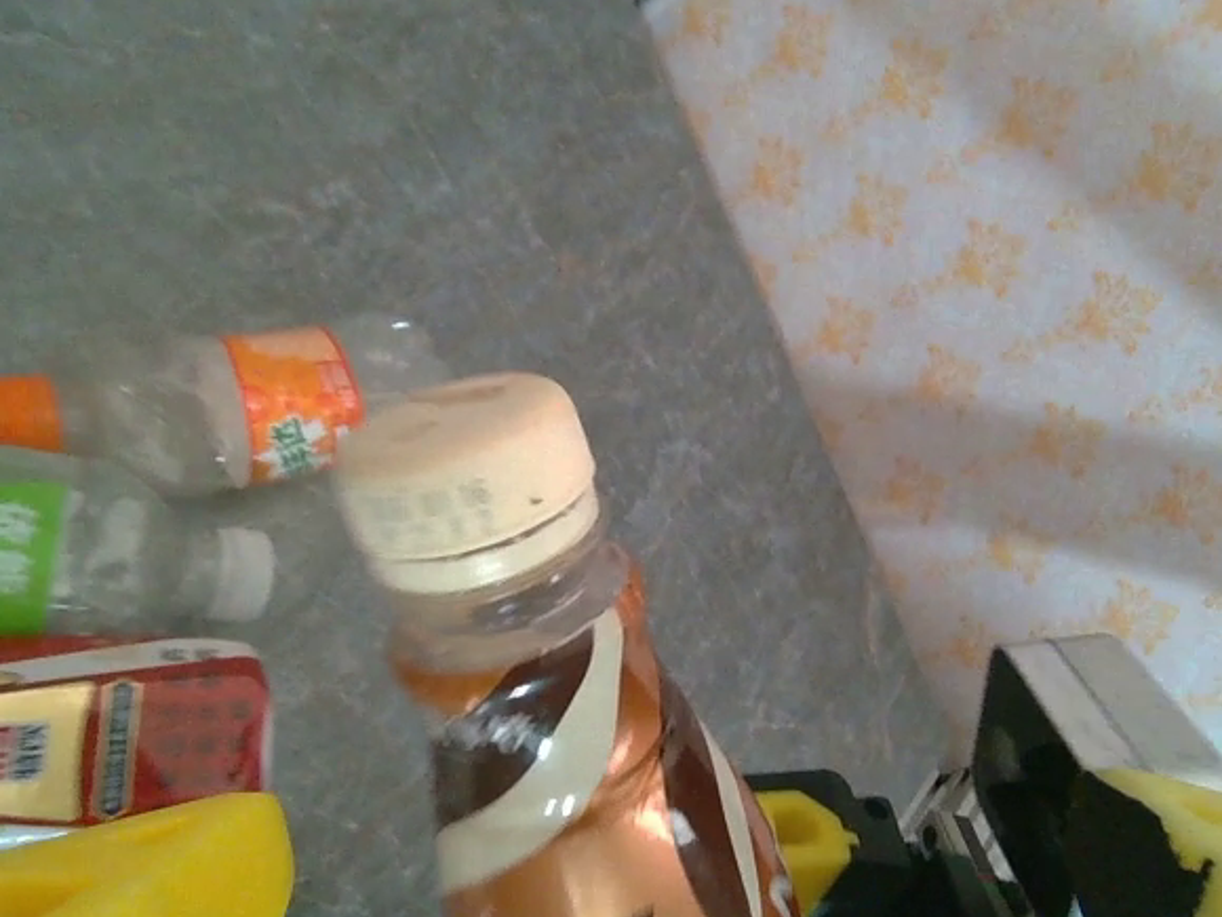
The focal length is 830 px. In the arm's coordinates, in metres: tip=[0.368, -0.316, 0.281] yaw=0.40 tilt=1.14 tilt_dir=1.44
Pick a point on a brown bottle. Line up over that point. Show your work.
Brown bottle: at (567, 800)
Going straight down, the gripper lands at: (513, 827)
Error right in the picture ~ 0.005 m
Error up in the picture ~ 0.003 m
Picture right, in the arm's axes = (cos(yaw), sin(yaw)) = (cos(0.40), sin(0.40)) = (0.921, 0.389)
Picture up, in the arm's axes = (-sin(yaw), cos(yaw)) = (-0.389, 0.921)
Move = error right * picture right + error up * picture up = 0.005 * (0.921, 0.389) + 0.003 * (-0.389, 0.921) = (0.003, 0.005) m
Target = tip + move = (0.368, -0.316) + (0.003, 0.005) = (0.371, -0.311) m
Distance to move = sqrt(0.003**2 + 0.005**2) = 0.006 m
Lined up to begin with (within 0.02 m)? 0.006 < 0.02, so yes
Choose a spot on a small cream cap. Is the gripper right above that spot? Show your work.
Small cream cap: at (454, 475)
Going straight down, the gripper lands at: (513, 827)
Error right in the picture ~ -0.024 m
Error up in the picture ~ 0.038 m
Picture right, in the arm's axes = (cos(yaw), sin(yaw)) = (cos(0.40), sin(0.40)) = (0.921, 0.389)
Picture up, in the arm's axes = (-sin(yaw), cos(yaw)) = (-0.389, 0.921)
Move = error right * picture right + error up * picture up = -0.024 * (0.921, 0.389) + 0.038 * (-0.389, 0.921) = (-0.037, 0.026) m
Target = tip + move = (0.368, -0.316) + (-0.037, 0.026) = (0.331, -0.290) m
Distance to move = sqrt((-0.037)**2 + 0.026**2) = 0.045 m
Lined up (within 0.02 m)? 0.045 >= 0.02, so no
